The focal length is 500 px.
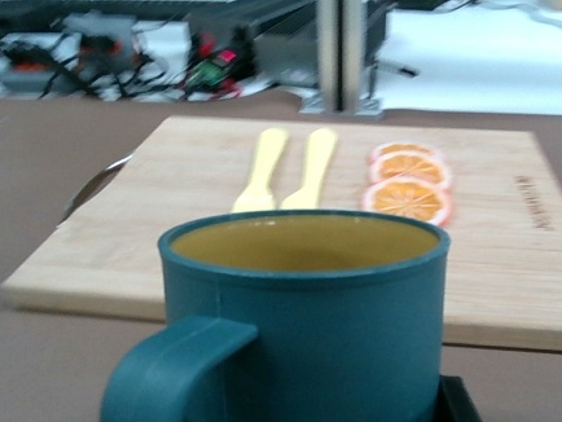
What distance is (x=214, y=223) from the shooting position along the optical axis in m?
0.157

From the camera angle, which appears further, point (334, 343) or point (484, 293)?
point (484, 293)

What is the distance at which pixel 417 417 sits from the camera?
0.119 m

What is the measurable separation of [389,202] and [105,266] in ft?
0.568

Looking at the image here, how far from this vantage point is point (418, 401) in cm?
11.9

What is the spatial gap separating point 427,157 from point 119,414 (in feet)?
1.045

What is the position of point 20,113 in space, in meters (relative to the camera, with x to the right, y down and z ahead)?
(-0.270, -0.102, 0.557)

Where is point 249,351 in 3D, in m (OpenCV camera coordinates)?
(-0.006, 0.029, 0.105)

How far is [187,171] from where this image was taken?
0.386 metres

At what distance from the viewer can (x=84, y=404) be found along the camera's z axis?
0.769 ft

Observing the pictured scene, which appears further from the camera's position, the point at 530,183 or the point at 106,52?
the point at 106,52

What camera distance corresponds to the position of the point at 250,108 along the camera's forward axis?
0.531m

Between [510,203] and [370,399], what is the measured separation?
0.252 m

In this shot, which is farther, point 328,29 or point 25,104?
point 25,104

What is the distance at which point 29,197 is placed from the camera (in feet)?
1.318

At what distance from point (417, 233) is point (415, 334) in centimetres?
4.0

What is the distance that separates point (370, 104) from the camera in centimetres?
49.3
